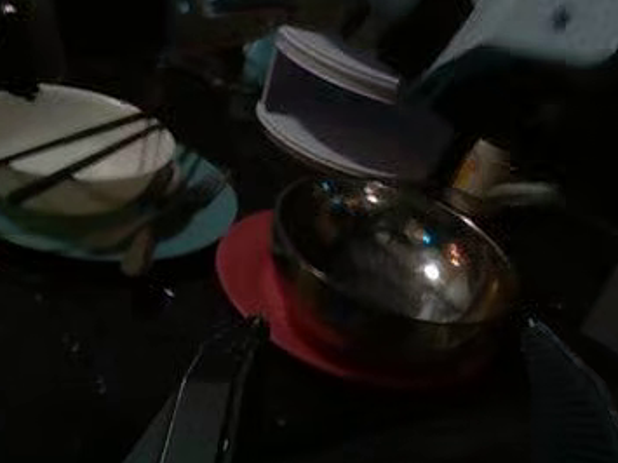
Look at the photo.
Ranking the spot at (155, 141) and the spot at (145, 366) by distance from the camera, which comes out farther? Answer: The spot at (155, 141)
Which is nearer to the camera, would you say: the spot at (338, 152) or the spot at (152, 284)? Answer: The spot at (152, 284)
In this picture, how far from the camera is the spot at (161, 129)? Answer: About 22.9 in
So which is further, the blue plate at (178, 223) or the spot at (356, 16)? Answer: The blue plate at (178, 223)
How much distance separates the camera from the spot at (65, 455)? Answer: About 14.1 in
